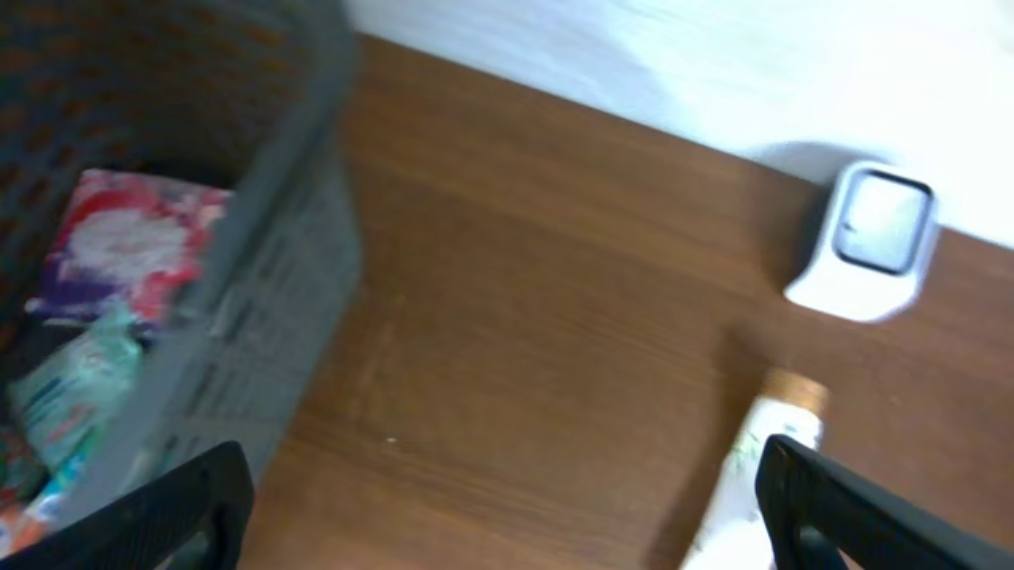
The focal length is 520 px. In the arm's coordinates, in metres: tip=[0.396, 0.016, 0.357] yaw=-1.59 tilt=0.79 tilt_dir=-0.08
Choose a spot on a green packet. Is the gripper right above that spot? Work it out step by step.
Green packet: pixel (68, 396)
Spot straight below the gripper: (479, 463)
Error right in the picture ≈ -0.293 m
Error up in the picture ≈ 0.040 m
Picture right, in the arm's axes = (cos(yaw), sin(yaw)) = (cos(-1.59), sin(-1.59)) = (-0.019, -1.000)
Picture up, in the arm's axes = (-sin(yaw), cos(yaw)) = (1.000, -0.019)
Move = error right * picture right + error up * picture up = -0.293 * (-0.019, -1.000) + 0.040 * (1.000, -0.019) = (0.046, 0.292) m
New position = tip + move = (0.396, 0.016) + (0.046, 0.292) = (0.442, 0.308) m
Distance to move = sqrt(0.046^2 + 0.292^2) = 0.296 m
Lined up (within 0.02 m)? 0.296 >= 0.02, so no
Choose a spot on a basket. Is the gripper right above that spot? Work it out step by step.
Basket: pixel (198, 84)
Spot straight below the gripper: (479, 463)
Error right in the picture ≈ -0.206 m
Error up in the picture ≈ 0.248 m
Picture right, in the arm's axes = (cos(yaw), sin(yaw)) = (cos(-1.59), sin(-1.59)) = (-0.019, -1.000)
Picture up, in the arm's axes = (-sin(yaw), cos(yaw)) = (1.000, -0.019)
Move = error right * picture right + error up * picture up = -0.206 * (-0.019, -1.000) + 0.248 * (1.000, -0.019) = (0.252, 0.201) m
New position = tip + move = (0.396, 0.016) + (0.252, 0.201) = (0.648, 0.217) m
Distance to move = sqrt(0.252^2 + 0.201^2) = 0.322 m
Lined up (within 0.02 m)? 0.322 >= 0.02, so no
